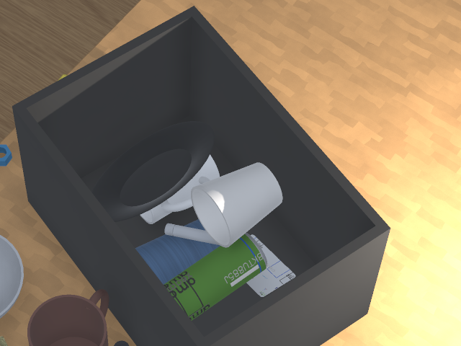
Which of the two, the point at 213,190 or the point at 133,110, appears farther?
the point at 133,110

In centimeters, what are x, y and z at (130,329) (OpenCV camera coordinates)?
(-12.1, 18.9, 173.1)

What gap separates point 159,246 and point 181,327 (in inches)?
8.71

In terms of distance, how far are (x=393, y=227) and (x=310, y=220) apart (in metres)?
0.149

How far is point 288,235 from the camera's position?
6.020ft

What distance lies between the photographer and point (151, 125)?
1.882 m

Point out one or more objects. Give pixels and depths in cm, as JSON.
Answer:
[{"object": "can", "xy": [217, 275], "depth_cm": 165.3}]

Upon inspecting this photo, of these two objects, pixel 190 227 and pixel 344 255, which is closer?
pixel 344 255

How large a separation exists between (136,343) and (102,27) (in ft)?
4.586

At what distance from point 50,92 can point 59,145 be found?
115mm

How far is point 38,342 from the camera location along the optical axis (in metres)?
1.700

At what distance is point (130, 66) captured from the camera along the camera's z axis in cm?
173.9

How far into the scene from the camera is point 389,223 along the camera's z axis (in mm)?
1853

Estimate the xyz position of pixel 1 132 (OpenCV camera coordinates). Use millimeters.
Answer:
(-464, -81, 2887)

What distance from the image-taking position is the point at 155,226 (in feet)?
6.019

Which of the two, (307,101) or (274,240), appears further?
(307,101)

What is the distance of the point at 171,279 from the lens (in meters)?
1.665

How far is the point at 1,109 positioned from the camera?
2.917m
